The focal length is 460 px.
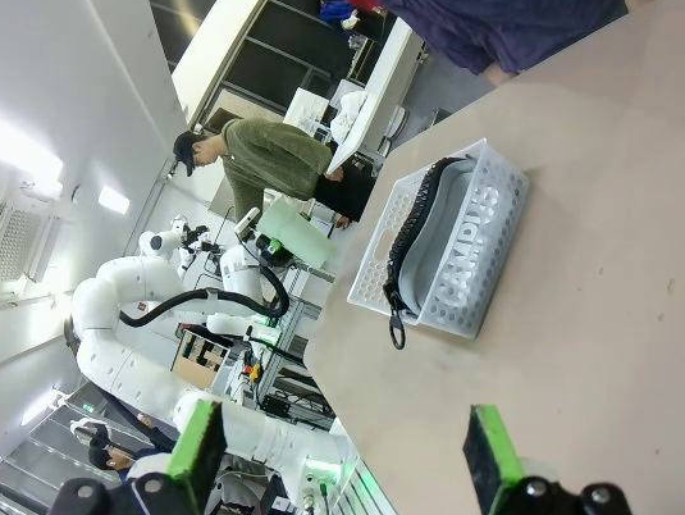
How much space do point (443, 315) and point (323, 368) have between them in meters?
0.537

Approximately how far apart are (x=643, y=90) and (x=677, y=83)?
0.045 meters

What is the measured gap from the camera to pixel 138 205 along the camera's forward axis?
4671mm

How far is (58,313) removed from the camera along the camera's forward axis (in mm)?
3456

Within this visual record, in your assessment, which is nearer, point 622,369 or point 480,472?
point 480,472

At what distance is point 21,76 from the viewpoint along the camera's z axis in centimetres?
182.0

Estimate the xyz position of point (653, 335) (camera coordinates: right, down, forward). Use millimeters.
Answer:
(206, 49, 256)

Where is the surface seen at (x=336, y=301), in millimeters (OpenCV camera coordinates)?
(-15, 104, 1089)

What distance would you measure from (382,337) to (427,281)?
26.0cm

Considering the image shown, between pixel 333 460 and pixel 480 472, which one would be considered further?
pixel 333 460

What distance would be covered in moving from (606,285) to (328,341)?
29.35 inches

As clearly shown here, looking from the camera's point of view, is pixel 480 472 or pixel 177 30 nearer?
pixel 480 472

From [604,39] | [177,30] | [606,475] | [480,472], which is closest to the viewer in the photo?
[480,472]

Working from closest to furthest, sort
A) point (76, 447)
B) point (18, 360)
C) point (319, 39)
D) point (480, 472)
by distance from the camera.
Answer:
point (480, 472)
point (18, 360)
point (76, 447)
point (319, 39)

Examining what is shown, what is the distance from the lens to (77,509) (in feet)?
0.289

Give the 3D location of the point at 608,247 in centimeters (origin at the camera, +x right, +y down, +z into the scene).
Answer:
(21.5, -0.9, 33.3)

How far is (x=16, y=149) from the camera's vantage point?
203.1cm

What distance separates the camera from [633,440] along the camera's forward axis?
23.6 cm

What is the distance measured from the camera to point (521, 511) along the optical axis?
96 millimetres

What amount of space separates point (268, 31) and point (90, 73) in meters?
3.384

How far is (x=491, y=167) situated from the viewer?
0.466 m

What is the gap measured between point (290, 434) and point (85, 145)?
113.04 inches

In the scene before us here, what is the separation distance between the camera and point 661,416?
22.3 centimetres
